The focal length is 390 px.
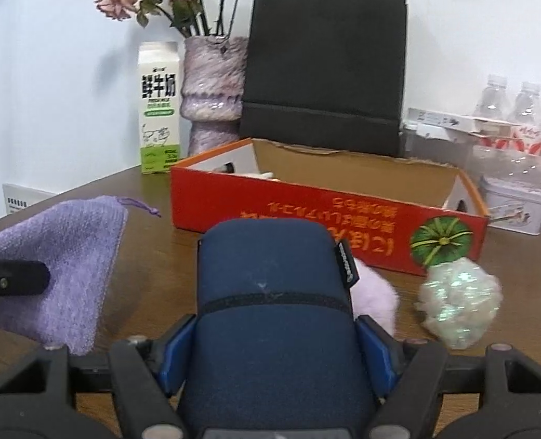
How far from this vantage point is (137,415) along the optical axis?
0.060 metres

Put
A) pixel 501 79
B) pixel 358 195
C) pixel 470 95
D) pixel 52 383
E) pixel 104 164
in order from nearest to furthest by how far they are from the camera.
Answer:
pixel 52 383, pixel 358 195, pixel 501 79, pixel 470 95, pixel 104 164

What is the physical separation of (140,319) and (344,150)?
40.1 centimetres

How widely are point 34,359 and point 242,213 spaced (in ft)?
1.060

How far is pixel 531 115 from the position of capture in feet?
1.720

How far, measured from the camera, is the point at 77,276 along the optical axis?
0.703 ft

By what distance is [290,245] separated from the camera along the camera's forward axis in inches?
6.12

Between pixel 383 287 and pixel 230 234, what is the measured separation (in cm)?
12.3

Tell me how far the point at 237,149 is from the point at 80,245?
36.5 centimetres

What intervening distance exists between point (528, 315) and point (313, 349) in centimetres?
28.4

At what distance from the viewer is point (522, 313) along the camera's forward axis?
0.954ft

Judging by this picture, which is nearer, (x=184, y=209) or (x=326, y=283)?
(x=326, y=283)

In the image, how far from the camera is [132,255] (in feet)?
1.200

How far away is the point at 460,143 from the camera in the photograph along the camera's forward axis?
1.671 ft

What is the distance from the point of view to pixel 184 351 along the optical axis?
0.375 ft

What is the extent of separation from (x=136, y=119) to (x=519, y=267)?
2.653ft

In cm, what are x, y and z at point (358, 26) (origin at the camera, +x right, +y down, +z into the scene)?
(12.8, -28.7, 51.1)

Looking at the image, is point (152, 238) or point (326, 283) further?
point (152, 238)

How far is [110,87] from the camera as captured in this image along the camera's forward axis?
33.15 inches

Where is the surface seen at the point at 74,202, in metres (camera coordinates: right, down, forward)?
(-0.126, -0.012, 0.225)

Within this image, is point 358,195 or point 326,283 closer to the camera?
point 326,283

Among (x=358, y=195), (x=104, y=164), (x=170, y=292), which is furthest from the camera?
(x=104, y=164)

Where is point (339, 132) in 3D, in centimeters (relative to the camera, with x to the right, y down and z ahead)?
(10.4, -13.2, 56.9)
